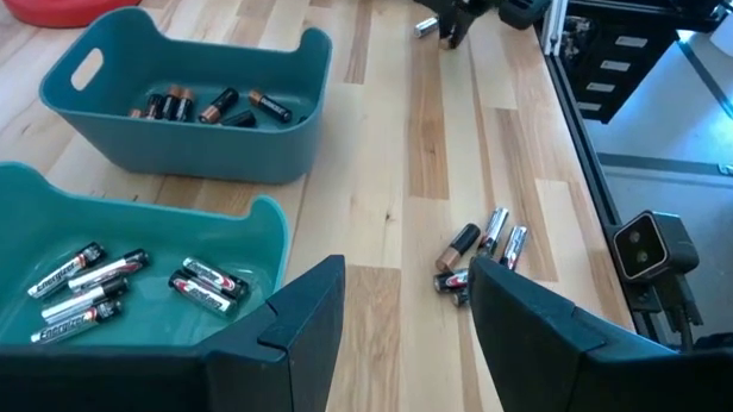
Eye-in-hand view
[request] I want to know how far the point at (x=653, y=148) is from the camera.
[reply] 167.5cm
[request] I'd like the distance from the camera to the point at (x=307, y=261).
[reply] 30.7cm
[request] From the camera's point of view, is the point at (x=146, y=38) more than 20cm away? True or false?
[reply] true
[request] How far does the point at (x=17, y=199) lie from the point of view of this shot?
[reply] 25.9cm
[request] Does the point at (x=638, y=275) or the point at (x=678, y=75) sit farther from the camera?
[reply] the point at (x=678, y=75)
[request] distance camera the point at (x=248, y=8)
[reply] 51.5cm
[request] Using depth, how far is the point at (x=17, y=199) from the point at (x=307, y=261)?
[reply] 19.8cm
